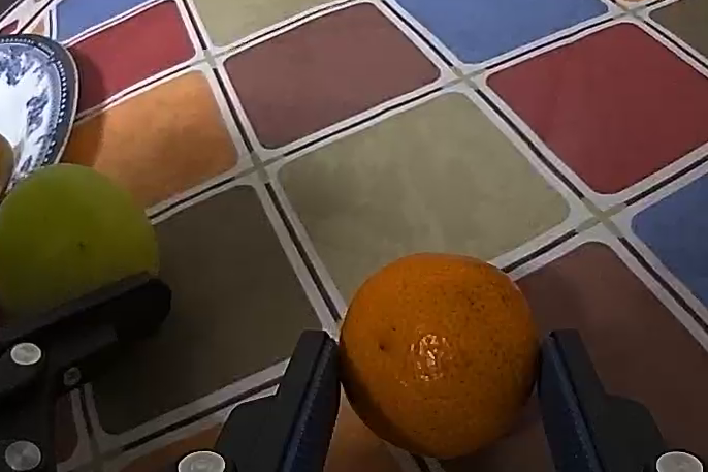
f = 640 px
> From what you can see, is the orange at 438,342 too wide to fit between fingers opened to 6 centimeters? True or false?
False.
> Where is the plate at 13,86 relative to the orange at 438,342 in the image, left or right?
Left.
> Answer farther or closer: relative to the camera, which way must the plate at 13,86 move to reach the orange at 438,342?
Closer.
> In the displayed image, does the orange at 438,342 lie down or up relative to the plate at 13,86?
Down.
